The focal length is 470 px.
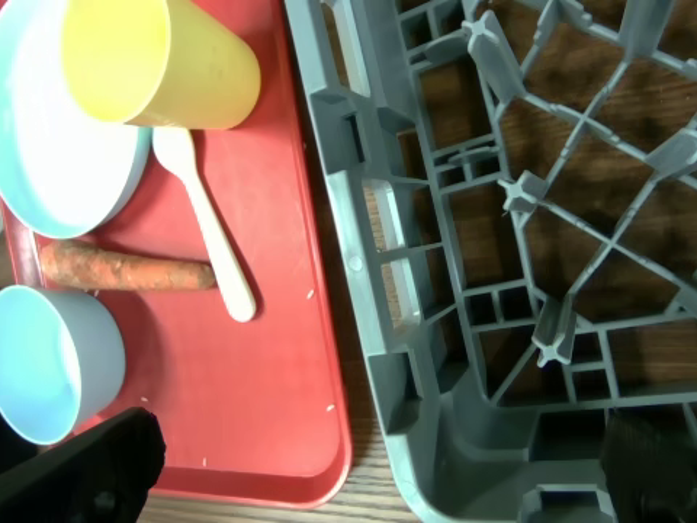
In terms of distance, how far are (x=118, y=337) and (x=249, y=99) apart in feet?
0.700

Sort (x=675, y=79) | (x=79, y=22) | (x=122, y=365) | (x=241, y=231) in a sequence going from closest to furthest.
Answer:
(x=675, y=79) → (x=79, y=22) → (x=241, y=231) → (x=122, y=365)

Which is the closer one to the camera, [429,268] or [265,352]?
[429,268]

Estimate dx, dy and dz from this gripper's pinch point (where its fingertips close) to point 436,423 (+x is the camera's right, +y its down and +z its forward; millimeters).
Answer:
(30, 31, 93)

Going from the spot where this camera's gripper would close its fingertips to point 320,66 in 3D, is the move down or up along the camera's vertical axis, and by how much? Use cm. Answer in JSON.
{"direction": "up", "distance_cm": 10.2}

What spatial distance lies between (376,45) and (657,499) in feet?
0.635

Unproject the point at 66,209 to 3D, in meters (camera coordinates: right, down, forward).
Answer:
(-0.223, -0.041, 0.385)

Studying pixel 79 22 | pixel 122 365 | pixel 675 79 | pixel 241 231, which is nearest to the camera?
pixel 675 79

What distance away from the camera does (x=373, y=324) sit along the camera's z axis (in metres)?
0.164

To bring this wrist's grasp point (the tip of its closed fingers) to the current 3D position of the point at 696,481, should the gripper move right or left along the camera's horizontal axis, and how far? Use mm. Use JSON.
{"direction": "right", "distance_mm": 44}

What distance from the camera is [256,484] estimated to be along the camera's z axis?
0.320 metres

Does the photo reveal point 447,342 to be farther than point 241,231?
No

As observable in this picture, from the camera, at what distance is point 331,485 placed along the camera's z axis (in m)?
0.283

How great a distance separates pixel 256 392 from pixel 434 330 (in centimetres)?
14.9

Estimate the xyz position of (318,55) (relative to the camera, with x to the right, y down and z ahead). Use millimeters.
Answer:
(-10, -71, 163)

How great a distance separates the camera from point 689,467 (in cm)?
6.6

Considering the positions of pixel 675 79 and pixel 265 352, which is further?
pixel 265 352

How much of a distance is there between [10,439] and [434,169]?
44.1 cm

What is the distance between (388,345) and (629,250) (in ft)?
0.373

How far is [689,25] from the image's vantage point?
19.1cm

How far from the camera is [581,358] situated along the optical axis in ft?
0.709

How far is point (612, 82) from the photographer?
0.630ft

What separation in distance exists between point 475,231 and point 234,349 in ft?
0.596

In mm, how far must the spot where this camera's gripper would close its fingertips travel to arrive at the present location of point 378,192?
118

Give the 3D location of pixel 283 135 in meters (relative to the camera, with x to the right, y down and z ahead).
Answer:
(-0.039, -0.076, 0.289)

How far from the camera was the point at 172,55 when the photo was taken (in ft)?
0.714

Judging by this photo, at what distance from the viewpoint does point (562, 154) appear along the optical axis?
7.84 inches
